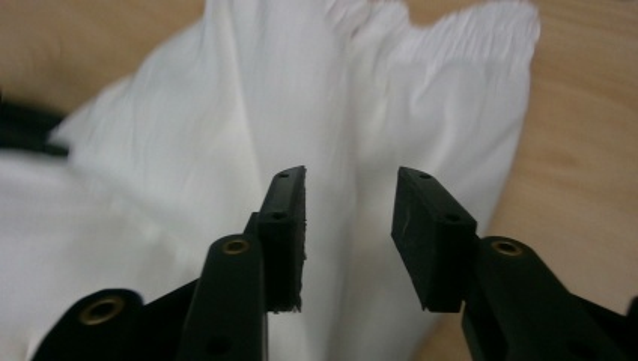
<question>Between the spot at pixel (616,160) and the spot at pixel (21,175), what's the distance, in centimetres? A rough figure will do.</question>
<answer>Just about 35 cm.</answer>
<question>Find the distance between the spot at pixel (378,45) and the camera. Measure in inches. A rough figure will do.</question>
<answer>Maybe 9 in.</answer>
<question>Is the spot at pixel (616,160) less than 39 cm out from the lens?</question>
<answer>Yep</answer>
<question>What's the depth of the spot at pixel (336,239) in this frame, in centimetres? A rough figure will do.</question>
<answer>About 17 cm.</answer>
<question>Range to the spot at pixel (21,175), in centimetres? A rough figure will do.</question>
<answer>Somewhere near 21 cm.</answer>
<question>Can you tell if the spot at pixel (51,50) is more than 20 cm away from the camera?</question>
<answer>Yep</answer>
